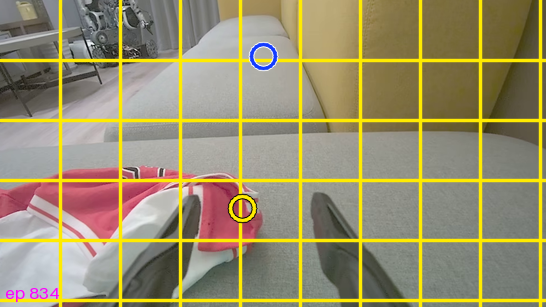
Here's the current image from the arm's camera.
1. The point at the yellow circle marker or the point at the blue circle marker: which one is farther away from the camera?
The point at the blue circle marker.
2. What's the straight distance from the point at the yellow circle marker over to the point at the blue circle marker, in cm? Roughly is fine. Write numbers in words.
Ninety-three centimetres.
